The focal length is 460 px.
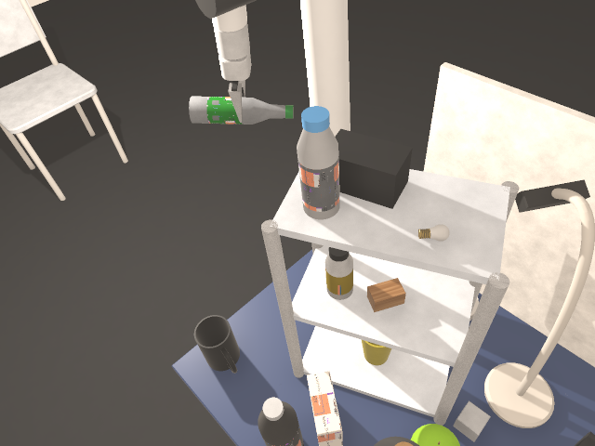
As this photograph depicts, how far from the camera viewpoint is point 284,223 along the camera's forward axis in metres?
0.58

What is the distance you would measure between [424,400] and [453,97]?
72.6 cm

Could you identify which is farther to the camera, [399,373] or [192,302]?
[192,302]

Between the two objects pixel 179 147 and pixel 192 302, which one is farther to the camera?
pixel 179 147

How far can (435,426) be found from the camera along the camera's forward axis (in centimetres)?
76.3

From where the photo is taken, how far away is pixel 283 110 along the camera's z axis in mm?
1031

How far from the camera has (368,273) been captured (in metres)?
0.78

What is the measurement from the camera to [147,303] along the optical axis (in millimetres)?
1913

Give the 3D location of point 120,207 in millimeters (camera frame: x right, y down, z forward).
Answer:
(-891, -77, 2308)

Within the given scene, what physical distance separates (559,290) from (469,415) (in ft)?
2.10

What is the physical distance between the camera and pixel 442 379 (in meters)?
0.86

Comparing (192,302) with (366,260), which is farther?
(192,302)

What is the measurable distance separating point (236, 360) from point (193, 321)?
95.8 cm

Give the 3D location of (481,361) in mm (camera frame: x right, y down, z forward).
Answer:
(358, 271, 894)

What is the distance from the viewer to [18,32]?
86.90 inches

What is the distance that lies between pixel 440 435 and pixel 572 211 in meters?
0.65

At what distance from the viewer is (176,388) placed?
1658mm

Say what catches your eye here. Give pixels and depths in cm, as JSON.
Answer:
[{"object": "bottle", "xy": [279, 424], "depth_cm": 68.7}, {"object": "block", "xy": [471, 421], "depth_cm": 78.5}]
